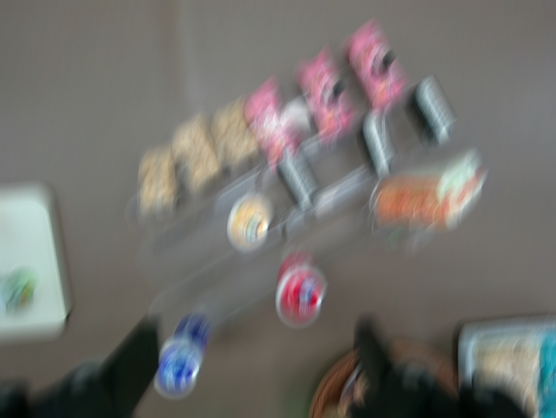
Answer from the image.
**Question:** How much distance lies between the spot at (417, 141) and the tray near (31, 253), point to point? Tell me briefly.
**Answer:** roughly 74.8 cm

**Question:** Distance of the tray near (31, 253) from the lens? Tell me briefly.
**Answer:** Roughly 62.5 cm from the viewpoint.

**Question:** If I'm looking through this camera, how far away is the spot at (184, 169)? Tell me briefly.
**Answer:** 58.9 cm from the camera.

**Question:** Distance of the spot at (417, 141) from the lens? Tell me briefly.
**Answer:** It's roughly 60.5 cm from the lens.

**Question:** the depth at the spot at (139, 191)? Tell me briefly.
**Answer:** It's 61.8 cm away.

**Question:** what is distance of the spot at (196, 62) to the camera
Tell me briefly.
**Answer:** That's 59.7 cm.

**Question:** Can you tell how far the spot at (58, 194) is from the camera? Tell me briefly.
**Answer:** The spot at (58, 194) sits about 61.8 cm away.

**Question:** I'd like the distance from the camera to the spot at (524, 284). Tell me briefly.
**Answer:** The camera is 63.6 cm from the spot at (524, 284).

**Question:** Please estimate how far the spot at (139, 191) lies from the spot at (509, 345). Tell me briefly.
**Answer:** The distance is about 73.0 cm.

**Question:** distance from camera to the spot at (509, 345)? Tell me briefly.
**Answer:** I'd say 59.8 cm.

